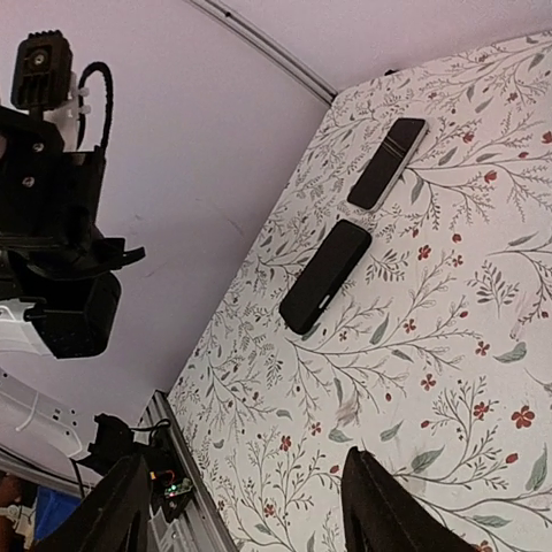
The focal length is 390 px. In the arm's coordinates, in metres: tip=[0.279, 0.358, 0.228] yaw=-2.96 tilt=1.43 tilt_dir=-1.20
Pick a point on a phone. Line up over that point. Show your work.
Phone: at (337, 255)
Spot straight below the gripper: (519, 510)
Offset right in the picture ≈ -0.070 m
Offset up in the picture ≈ 0.339 m
Picture right, in the arm's axes = (cos(yaw), sin(yaw)) = (cos(-2.96), sin(-2.96)) = (-0.984, -0.181)
Picture up, in the arm's axes = (-sin(yaw), cos(yaw)) = (0.181, -0.984)
Move = offset right · picture right + offset up · picture up = -0.070 · (-0.984, -0.181) + 0.339 · (0.181, -0.984) = (0.130, -0.321) m
New position = tip + move = (0.279, 0.358) + (0.130, -0.321) = (0.409, 0.037) m
Length of the move = √(0.130² + (-0.321)²) = 0.346 m
Lined up to begin with (within 0.02 m)? 0.346 ≥ 0.02, so no
